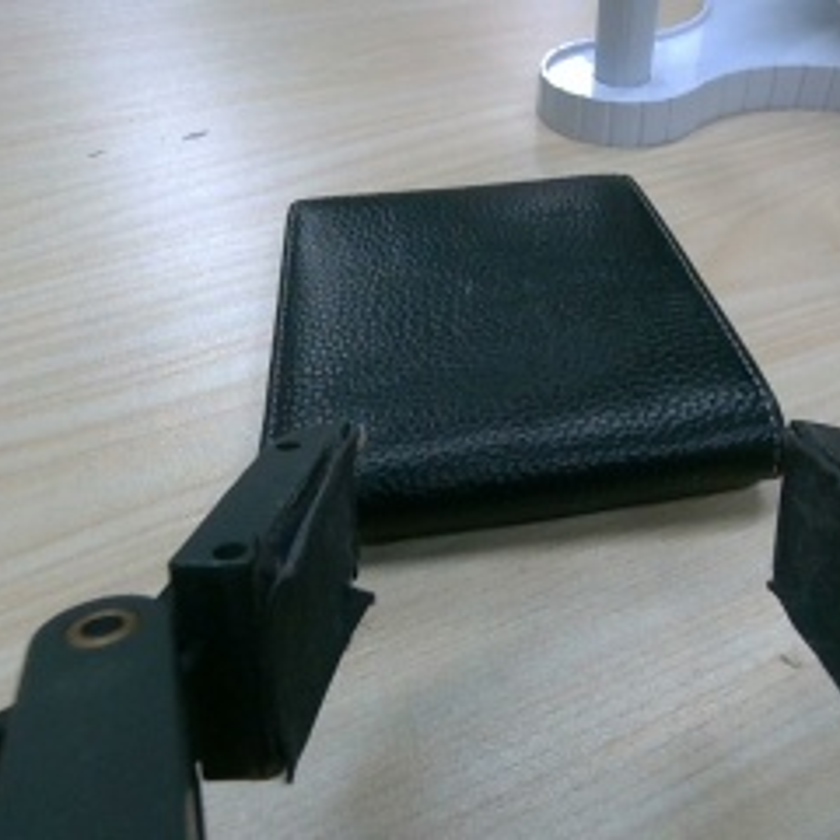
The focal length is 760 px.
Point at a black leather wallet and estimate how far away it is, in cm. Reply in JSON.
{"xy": [519, 344], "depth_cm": 16.0}
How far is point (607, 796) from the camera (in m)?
0.105
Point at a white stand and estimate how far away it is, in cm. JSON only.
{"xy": [817, 82], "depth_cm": 26.7}
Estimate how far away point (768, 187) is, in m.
0.232
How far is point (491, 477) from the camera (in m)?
0.137
